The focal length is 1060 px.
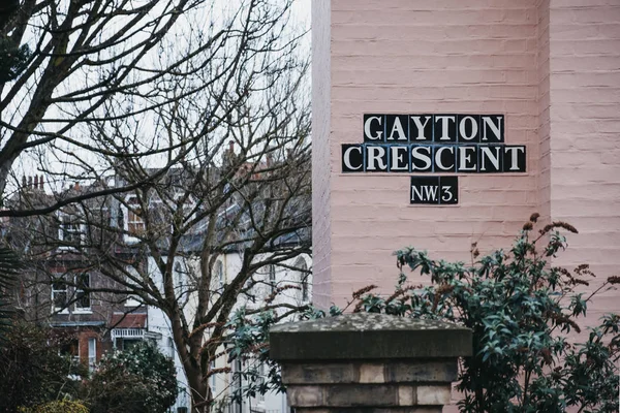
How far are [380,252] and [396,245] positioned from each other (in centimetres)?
13

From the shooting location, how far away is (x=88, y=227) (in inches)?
794

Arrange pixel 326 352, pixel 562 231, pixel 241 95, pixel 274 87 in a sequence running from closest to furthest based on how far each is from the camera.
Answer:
pixel 326 352
pixel 562 231
pixel 241 95
pixel 274 87

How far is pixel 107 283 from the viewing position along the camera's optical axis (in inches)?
1697

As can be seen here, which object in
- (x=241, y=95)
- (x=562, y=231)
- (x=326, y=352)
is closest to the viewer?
(x=326, y=352)

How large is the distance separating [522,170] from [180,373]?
107 feet

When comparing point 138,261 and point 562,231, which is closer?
point 562,231

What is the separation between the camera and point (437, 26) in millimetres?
7918

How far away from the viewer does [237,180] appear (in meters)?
20.6

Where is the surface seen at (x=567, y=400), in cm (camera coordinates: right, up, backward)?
(147, -111, -607)

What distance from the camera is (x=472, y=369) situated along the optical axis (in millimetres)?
5719

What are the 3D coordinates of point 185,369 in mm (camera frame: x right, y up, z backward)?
(-2385, -3118, -20328)

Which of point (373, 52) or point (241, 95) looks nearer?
point (373, 52)

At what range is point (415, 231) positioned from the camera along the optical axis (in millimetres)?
7789

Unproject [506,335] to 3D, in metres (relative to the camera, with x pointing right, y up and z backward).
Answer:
(1.01, -0.66, -5.43)

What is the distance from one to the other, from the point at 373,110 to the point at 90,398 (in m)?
7.91

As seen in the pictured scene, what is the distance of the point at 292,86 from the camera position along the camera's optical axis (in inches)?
783

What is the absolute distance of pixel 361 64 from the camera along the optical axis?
7.89 meters

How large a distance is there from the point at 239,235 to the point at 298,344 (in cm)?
2145

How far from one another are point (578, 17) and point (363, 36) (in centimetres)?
156

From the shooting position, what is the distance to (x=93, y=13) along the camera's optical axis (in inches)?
440

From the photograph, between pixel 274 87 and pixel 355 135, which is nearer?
pixel 355 135

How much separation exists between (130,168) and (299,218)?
12.7 feet
